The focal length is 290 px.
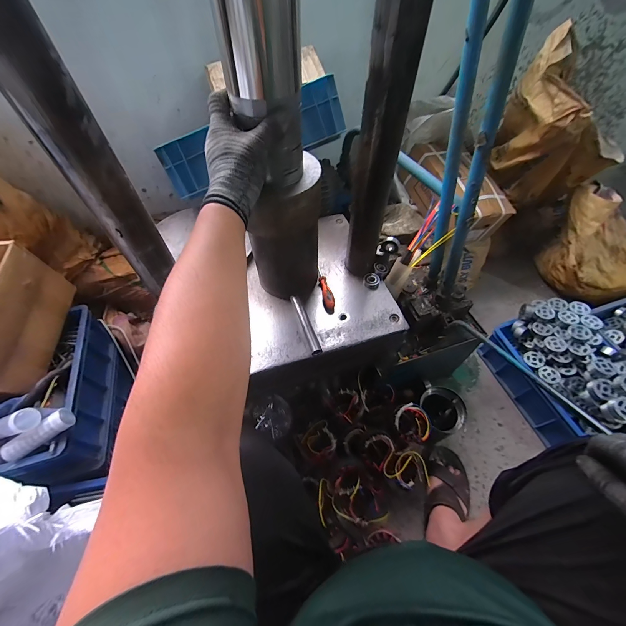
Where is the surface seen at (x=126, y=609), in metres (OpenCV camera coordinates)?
(-0.090, 0.143, 0.141)

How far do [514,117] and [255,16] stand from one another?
111.0 centimetres

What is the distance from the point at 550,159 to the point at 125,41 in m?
1.247

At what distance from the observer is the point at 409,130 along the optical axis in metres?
1.014

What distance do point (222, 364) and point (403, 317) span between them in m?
0.450

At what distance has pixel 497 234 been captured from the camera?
1258 millimetres

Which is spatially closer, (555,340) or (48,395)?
(48,395)

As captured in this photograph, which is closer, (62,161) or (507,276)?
(62,161)

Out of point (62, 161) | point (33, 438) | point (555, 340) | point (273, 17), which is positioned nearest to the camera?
point (273, 17)

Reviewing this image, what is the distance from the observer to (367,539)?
2.365 ft

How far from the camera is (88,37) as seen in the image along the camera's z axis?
0.670 m

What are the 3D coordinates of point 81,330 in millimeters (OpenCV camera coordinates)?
(-621, 47, 783)

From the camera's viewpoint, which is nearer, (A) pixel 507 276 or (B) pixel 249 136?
(B) pixel 249 136

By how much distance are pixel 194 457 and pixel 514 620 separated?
359 millimetres

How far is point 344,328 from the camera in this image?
0.585 metres

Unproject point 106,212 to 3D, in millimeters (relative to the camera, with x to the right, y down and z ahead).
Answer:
(-275, -133, 389)

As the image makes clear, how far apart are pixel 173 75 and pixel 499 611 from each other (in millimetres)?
1203

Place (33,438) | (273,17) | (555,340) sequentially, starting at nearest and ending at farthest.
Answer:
(273,17) → (33,438) → (555,340)

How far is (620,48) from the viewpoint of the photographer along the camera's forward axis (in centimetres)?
116.5

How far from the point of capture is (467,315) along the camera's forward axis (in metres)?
0.824

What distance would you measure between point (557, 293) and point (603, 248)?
214 millimetres

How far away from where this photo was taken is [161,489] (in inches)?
6.84

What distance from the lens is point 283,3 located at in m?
0.289
